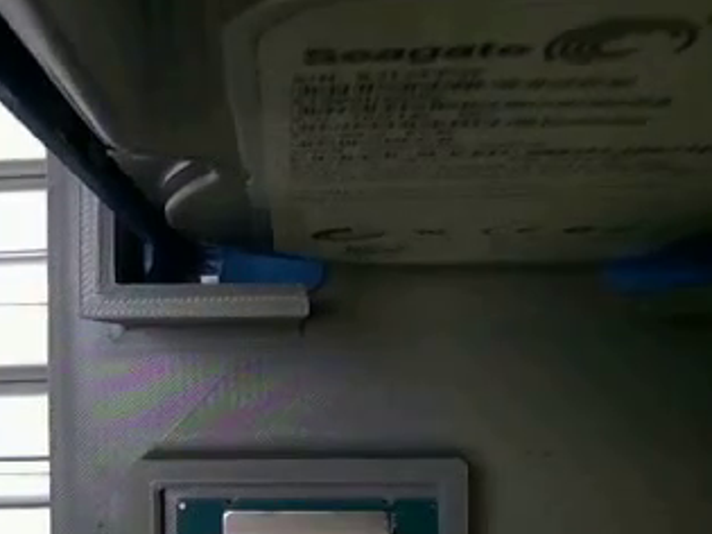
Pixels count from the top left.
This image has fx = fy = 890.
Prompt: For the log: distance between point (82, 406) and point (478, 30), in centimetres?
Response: Approx. 12.8 centimetres

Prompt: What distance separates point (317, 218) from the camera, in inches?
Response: Approx. 4.2 inches

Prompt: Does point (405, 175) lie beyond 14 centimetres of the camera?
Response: No

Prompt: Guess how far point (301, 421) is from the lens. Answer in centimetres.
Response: Approx. 16.3 centimetres

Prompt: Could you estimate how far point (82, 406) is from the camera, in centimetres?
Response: Approx. 15.9 centimetres

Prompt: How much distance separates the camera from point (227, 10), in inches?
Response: Approx. 1.9 inches

